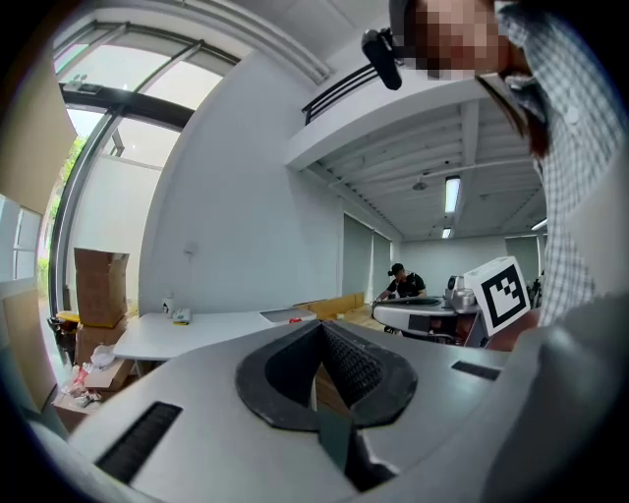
As far as I can tell, point (343, 177) is 7 feet from the camera.
The distance from the camera to point (185, 300) is 3 feet.
The depth of point (278, 113) is 5 feet.
From the lens, point (286, 251) is about 5 feet away.
Between point (338, 140) and point (318, 229), the greater distance from the camera belongs to point (318, 229).
